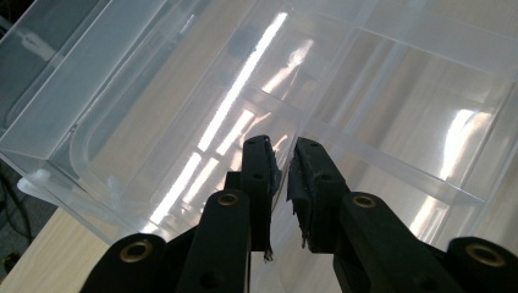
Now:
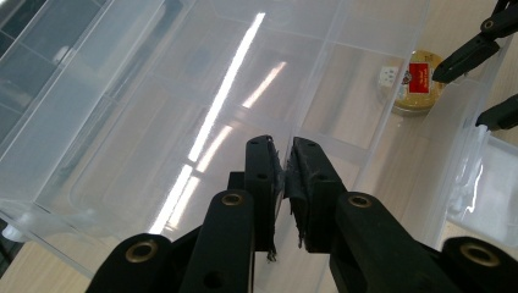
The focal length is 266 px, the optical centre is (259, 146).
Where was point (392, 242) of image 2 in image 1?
on the gripper
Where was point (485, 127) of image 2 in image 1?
out of view
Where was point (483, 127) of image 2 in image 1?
out of view
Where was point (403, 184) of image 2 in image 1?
[486, 235]
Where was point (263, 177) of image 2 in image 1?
on the gripper
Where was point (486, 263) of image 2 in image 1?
on the gripper
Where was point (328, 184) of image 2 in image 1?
on the gripper
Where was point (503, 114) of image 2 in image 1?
out of view
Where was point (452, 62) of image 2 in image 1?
moved
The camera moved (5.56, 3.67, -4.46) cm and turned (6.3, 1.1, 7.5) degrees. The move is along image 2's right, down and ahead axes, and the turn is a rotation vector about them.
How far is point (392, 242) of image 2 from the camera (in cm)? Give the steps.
Same point in image 1: it moves with the camera, so can't triangulate
Estimated depth ≈ 5.8 cm
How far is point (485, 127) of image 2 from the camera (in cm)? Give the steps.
Same point in image 1: out of view, so can't triangulate
Estimated depth ≈ 18.8 cm
